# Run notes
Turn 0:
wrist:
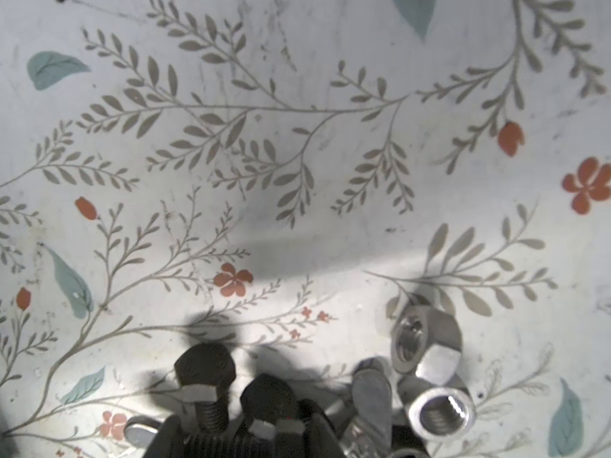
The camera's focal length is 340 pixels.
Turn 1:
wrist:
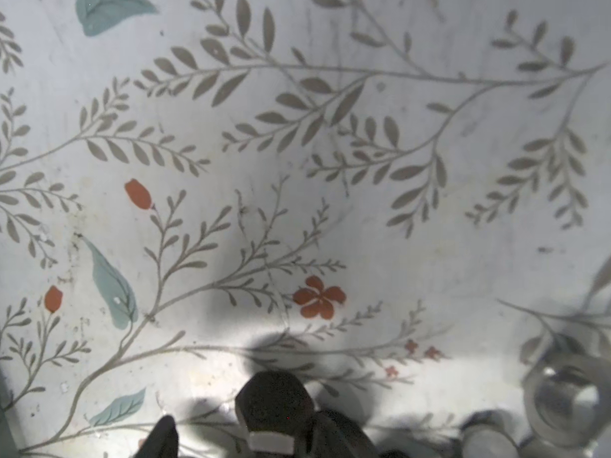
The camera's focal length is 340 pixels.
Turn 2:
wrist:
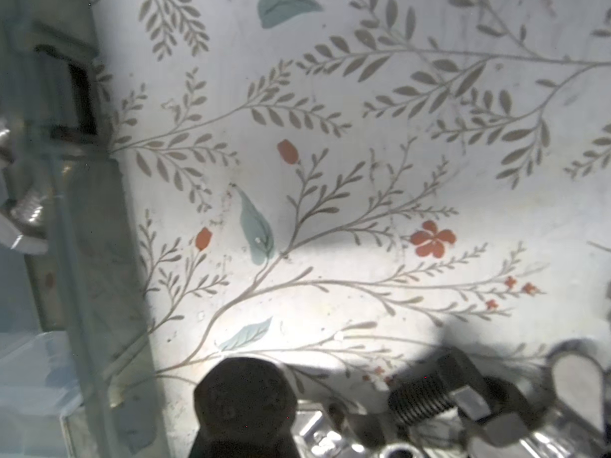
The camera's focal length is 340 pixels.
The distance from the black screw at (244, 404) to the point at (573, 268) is 12.9 centimetres.
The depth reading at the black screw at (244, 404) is 7.6 centimetres.
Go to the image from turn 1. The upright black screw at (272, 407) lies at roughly 9.9 centimetres from the camera.
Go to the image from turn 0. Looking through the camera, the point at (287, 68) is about 11.8 centimetres away.
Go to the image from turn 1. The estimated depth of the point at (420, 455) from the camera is 12.1 centimetres.
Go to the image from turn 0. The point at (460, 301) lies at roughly 14.0 centimetres from the camera.
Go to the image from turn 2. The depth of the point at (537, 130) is 13.3 centimetres.
